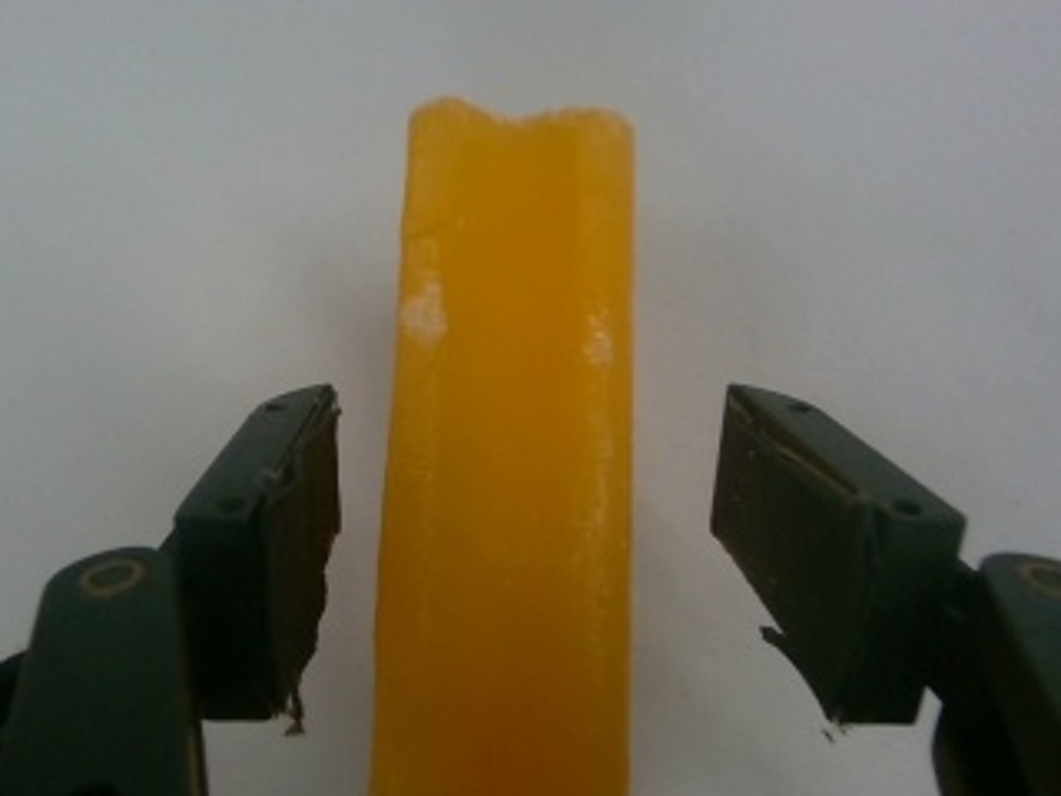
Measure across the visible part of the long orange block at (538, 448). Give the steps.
True span ≈ 2.7 cm
Edge pixels: (392, 447), (627, 449)
Span in pixels = sqrt((627 - 392)^2 + (449 - 447)^2) = 235 px
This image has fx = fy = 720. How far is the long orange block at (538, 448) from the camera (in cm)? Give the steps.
Depth = focal length * true span / span in pixels = 720 * 2.7 / 235 = 8.3 cm
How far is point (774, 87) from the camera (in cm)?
16.0
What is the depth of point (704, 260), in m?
0.154
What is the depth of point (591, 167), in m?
0.088
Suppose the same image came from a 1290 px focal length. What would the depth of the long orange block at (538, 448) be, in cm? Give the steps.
Depth = focal length * true span / span in pixels = 1290 * 2.7 / 235 = 14.8 cm
